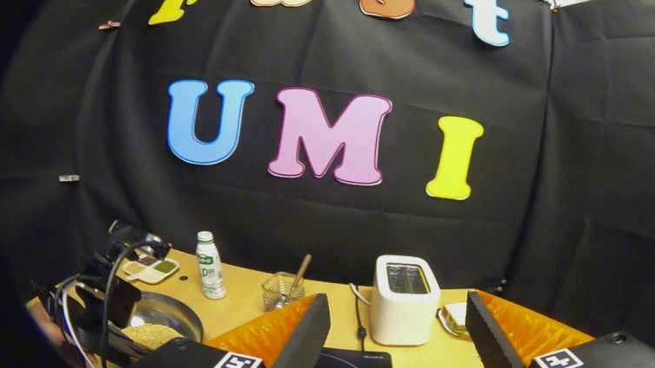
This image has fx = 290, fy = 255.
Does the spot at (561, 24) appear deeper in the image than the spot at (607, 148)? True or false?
true

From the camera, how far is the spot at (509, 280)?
about 0.877 metres

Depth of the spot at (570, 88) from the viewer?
about 0.730 metres

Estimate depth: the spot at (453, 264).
about 0.912 metres

